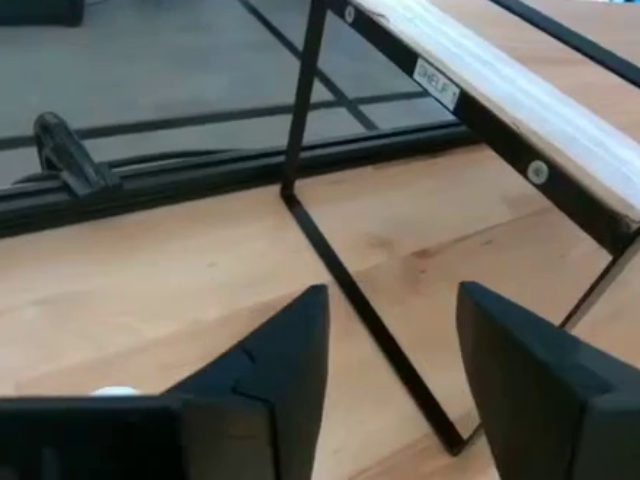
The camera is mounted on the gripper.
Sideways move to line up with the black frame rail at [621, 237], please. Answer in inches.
Right: 2.7 in

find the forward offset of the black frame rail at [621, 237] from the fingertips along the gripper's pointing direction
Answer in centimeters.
About 3.0 cm

